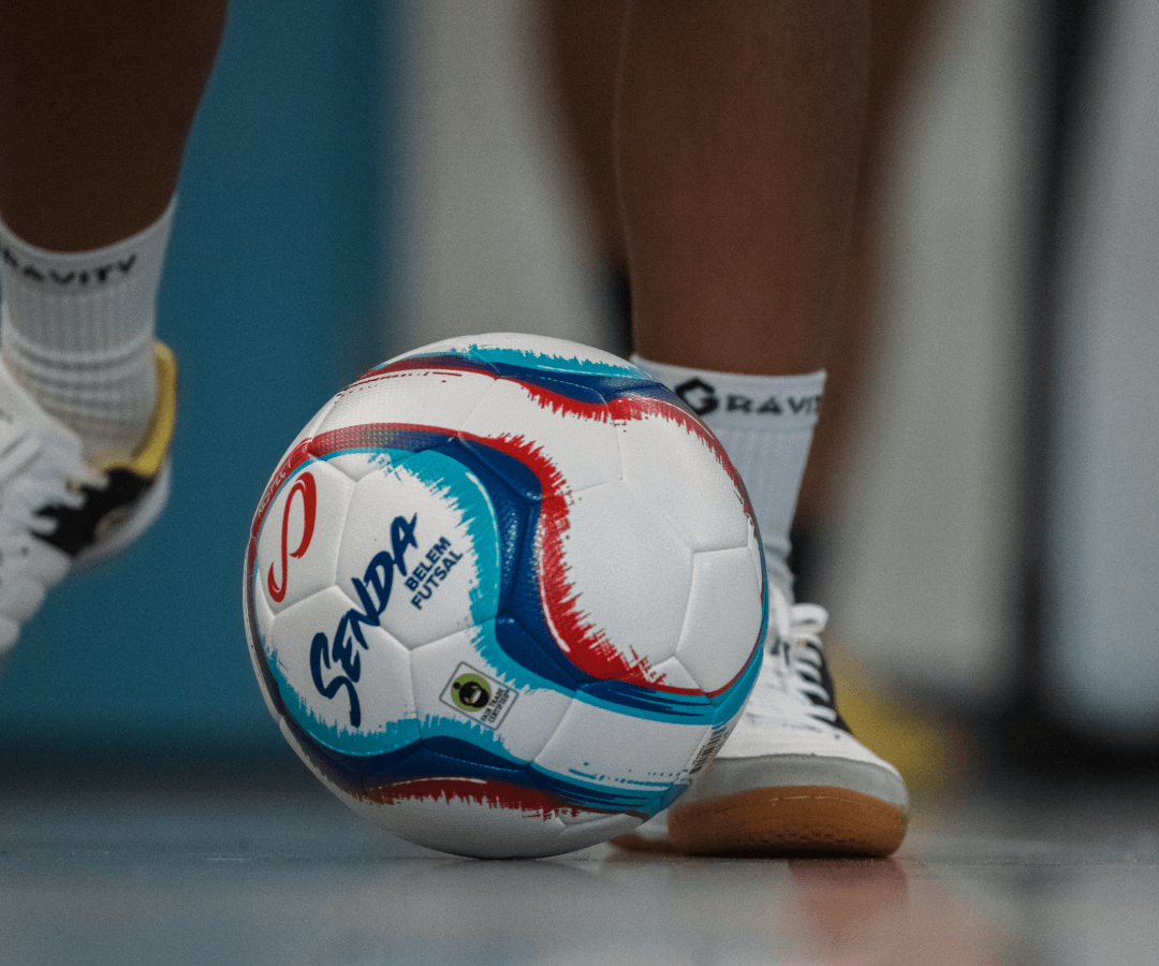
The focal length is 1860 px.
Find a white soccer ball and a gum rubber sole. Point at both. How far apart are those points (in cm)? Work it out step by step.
White soccer ball: at (503, 594), depth ≈ 66.6 cm
Gum rubber sole: at (790, 824), depth ≈ 75.6 cm
Offset across the image ≈ 15.0 cm
Depth offset = 75.6 - 66.6 = 9.0 cm
Distance = √(offset across the image² + depth offset²) = √(15.0² + 9.0²) = 17.5 cm
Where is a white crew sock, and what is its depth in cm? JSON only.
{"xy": [757, 440], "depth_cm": 86.6}
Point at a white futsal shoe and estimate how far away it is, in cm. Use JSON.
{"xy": [786, 769], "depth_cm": 76.7}
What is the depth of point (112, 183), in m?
0.957
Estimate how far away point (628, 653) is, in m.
0.675
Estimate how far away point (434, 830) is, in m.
0.698
